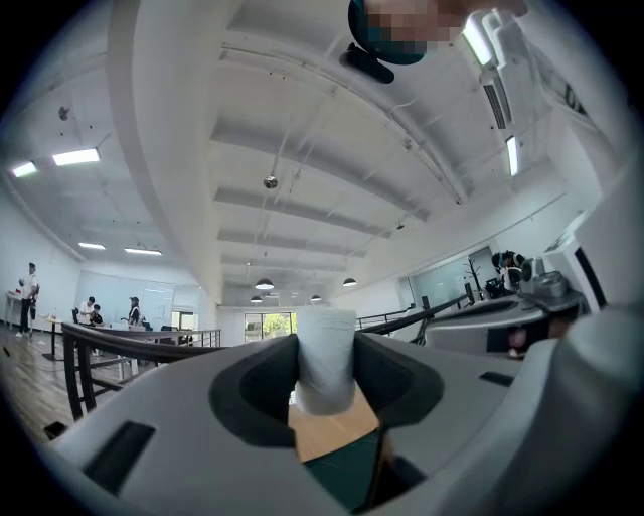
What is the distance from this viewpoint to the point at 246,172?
240.5 cm

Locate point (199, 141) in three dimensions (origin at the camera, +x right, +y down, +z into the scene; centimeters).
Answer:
(-156.5, -149.7, 132.6)

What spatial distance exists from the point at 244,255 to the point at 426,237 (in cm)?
595.9

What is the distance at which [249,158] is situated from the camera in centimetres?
214.8

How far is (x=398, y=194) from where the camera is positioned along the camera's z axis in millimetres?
3198

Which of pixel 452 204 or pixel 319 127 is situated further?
pixel 452 204

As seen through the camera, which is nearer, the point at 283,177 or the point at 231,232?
the point at 283,177

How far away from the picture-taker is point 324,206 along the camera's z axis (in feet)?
11.683

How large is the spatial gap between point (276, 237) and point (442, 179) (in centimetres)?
455.0

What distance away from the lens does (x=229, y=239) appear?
392.1 cm

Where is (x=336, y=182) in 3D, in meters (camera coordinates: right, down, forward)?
(0.288, -1.556, 2.913)

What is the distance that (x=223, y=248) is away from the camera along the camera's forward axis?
433.7 cm

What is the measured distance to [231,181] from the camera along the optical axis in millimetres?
2527

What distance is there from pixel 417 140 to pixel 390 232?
3.404 m

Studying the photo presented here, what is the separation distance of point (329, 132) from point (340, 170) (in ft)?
2.472

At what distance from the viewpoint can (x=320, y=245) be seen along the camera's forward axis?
203.86 inches

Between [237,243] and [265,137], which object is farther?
[237,243]

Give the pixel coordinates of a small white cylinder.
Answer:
(325, 358)
